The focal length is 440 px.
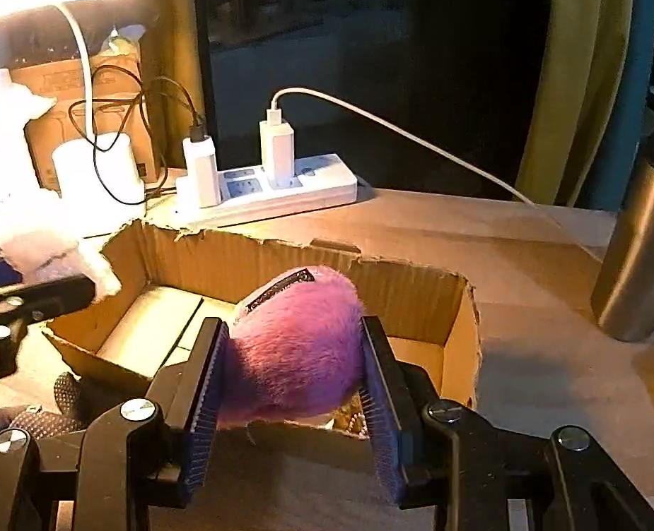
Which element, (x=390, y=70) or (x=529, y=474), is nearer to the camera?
(x=529, y=474)

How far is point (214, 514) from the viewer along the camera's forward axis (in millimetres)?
221

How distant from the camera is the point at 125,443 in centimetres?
7.0

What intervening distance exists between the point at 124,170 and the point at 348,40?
581 millimetres

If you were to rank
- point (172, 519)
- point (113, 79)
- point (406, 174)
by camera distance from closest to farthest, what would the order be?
point (172, 519) < point (113, 79) < point (406, 174)

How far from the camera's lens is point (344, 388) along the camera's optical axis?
109mm

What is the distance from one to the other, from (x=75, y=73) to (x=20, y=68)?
2.67 inches

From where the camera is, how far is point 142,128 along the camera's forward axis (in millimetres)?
449

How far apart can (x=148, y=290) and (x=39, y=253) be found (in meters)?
0.169

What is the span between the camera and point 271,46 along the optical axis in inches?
29.79

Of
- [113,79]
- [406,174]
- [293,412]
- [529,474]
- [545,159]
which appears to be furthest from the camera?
[406,174]

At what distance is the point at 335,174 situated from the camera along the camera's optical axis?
1.541ft

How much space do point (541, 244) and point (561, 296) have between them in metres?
0.078

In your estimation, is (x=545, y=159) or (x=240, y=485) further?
(x=545, y=159)

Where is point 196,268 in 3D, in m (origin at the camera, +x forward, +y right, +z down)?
(0.334, -0.103, 0.004)

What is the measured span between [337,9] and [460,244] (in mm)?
599

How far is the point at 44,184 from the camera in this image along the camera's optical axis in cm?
46.0

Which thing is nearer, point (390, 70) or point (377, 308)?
point (377, 308)

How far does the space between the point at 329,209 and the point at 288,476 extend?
0.955ft

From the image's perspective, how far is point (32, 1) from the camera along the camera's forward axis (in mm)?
212

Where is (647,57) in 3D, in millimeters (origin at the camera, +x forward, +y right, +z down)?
(677, 717, -418)

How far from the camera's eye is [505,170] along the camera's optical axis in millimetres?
959

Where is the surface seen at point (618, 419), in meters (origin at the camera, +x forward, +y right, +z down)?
(0.257, 0.218, 0.121)
